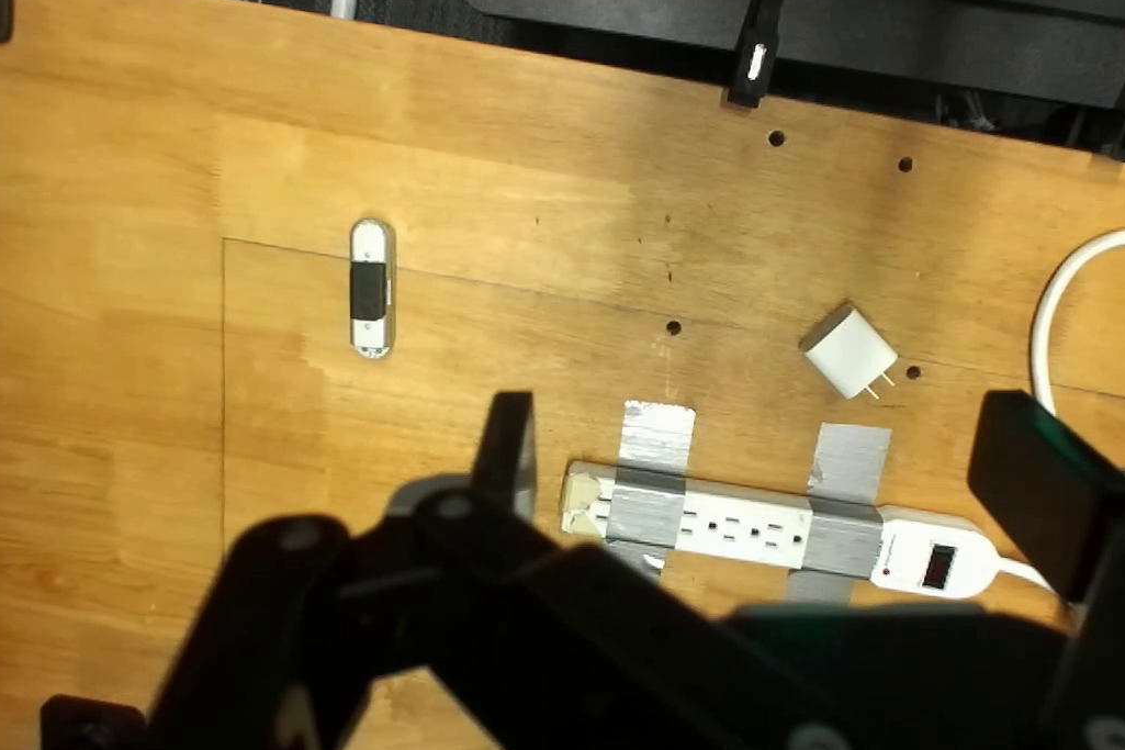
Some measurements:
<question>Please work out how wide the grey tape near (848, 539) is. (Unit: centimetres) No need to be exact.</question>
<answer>5 centimetres</answer>
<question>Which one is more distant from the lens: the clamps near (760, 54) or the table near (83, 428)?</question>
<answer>the table</answer>
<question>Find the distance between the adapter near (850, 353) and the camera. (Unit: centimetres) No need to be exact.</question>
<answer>50 centimetres</answer>
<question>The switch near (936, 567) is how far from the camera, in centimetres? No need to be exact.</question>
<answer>53 centimetres</answer>
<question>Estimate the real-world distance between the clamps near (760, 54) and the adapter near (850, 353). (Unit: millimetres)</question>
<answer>187 millimetres</answer>
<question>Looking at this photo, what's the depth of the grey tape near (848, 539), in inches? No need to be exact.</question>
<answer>21 inches</answer>
